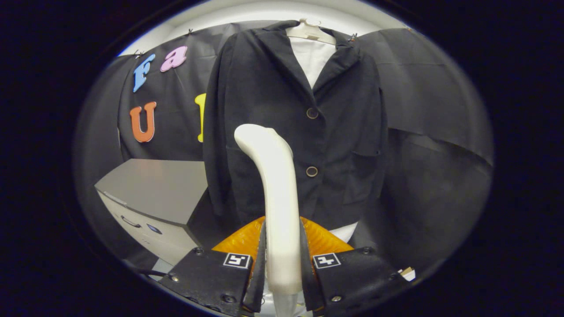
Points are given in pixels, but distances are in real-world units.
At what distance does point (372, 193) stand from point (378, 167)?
0.096 metres

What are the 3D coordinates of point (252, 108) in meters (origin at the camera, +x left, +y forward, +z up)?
(0.057, 0.221, 0.102)

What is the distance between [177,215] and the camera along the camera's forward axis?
19.5 centimetres

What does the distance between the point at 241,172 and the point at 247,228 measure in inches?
5.98

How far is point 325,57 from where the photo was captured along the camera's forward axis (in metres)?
0.220

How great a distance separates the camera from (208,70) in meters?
0.512

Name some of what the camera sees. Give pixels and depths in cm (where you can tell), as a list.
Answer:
- white hanger [311,32]
- white shirt [313,59]: 22.1 cm
- garment steamer [278,193]: 12.0 cm
- grey cabinet [154,193]
- dark jacket [273,110]: 23.0 cm

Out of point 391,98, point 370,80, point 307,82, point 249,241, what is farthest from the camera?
point 391,98

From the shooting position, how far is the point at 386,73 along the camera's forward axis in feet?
1.327

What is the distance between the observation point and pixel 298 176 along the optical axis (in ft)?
0.903

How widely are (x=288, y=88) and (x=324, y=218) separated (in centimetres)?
33.6

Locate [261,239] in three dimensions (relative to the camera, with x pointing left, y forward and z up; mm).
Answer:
(20, 94, -71)

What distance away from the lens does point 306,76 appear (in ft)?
0.755

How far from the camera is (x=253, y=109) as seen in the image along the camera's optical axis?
22.2 centimetres

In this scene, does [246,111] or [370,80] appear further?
[370,80]

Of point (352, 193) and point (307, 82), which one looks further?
point (352, 193)

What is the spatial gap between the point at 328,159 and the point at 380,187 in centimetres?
24.5

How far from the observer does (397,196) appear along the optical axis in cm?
48.6
